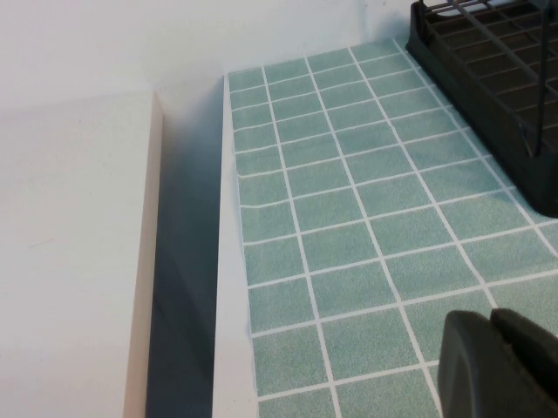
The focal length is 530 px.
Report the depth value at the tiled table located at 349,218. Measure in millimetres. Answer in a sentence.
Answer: Looking through the camera, the tiled table located at 349,218 is about 420mm away.
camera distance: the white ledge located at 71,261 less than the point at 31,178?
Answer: yes
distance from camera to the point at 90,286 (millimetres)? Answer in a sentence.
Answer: Looking through the camera, the point at 90,286 is about 409mm away.
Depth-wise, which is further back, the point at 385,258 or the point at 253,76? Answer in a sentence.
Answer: Of the point at 385,258 and the point at 253,76, the more remote from the camera is the point at 253,76.
